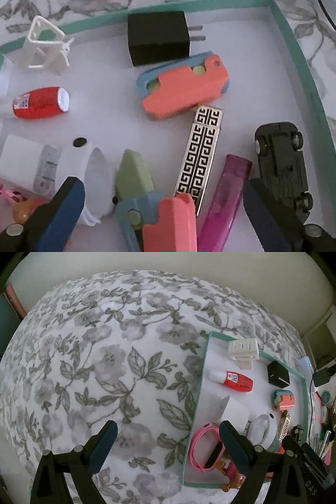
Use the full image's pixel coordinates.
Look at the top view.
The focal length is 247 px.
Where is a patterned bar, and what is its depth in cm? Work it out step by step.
Location: (199, 155)
Endpoints: (183, 156), (212, 163)
Size in the image = √((212 - 183)² + (163 - 156)²) = 30 px
True size ≈ 2.0 cm
Depth = focal length × true size / size in the image = 247 × 2.0 / 30 = 16.5 cm
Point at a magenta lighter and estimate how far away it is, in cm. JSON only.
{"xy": [223, 207], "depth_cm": 15.4}
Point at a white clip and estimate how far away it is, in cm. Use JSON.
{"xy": [44, 48], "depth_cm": 19.1}
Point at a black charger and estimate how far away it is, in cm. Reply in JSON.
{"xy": [157, 38], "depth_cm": 19.4}
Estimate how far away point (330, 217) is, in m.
0.141
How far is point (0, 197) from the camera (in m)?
0.183
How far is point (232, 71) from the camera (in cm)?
20.5
